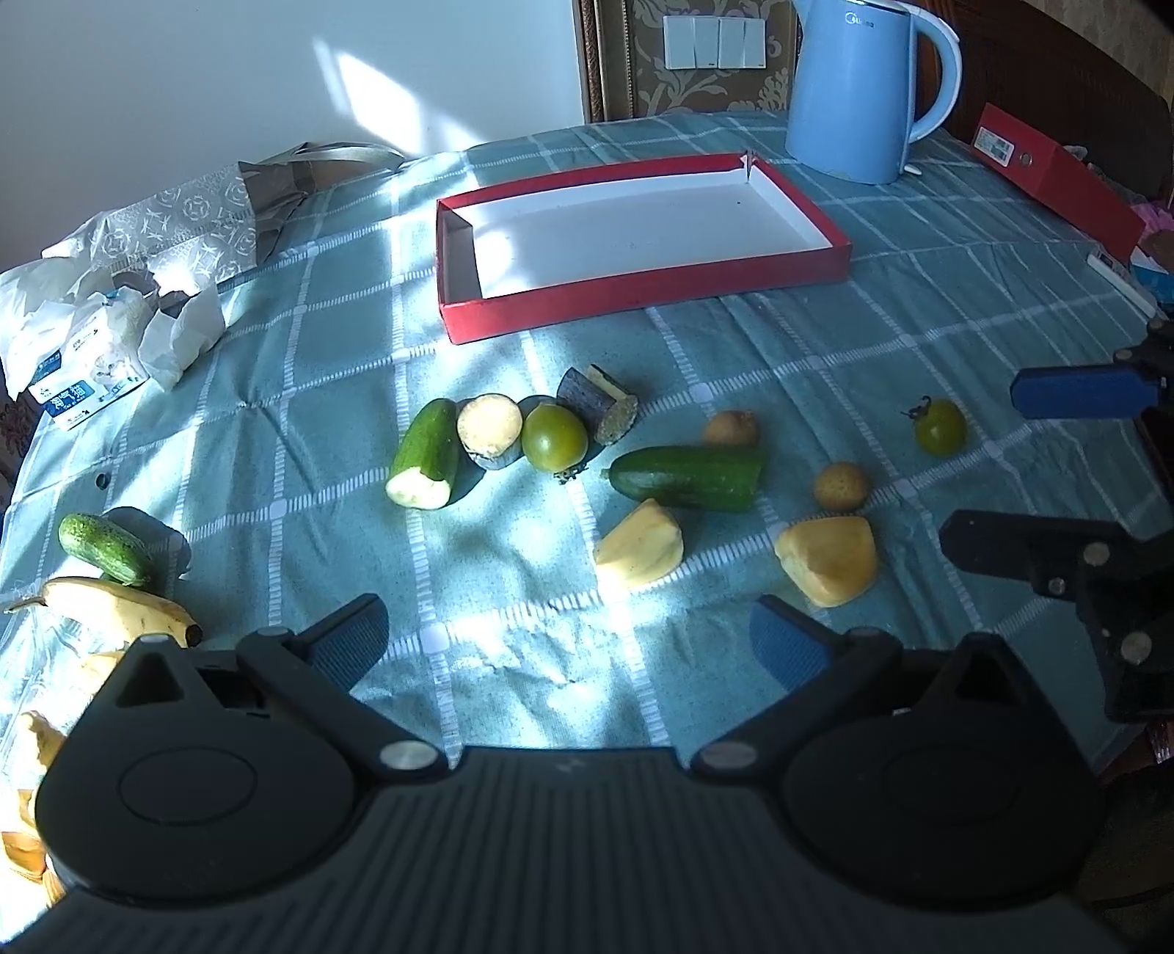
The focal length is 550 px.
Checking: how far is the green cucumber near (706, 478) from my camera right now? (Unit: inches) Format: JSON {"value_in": 10.1}
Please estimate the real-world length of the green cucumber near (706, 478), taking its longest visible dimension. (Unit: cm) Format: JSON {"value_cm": 7.7}
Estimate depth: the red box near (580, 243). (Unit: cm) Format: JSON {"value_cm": 43.1}
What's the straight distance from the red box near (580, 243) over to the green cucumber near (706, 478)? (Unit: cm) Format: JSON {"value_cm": 26.5}
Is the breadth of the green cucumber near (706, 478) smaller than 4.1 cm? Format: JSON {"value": true}
